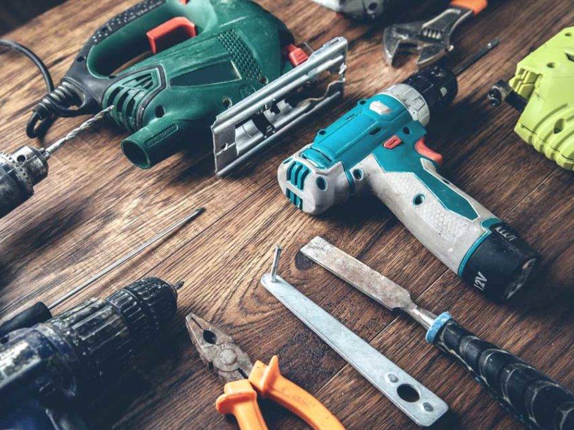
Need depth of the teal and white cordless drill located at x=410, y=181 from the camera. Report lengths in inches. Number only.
28.0

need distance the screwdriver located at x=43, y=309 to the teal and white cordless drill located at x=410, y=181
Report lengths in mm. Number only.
271

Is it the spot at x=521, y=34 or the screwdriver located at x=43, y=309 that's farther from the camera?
spot at x=521, y=34

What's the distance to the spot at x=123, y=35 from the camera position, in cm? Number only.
81.3

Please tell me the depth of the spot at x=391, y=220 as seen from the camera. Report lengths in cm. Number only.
74.3

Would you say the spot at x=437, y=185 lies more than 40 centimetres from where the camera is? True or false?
true

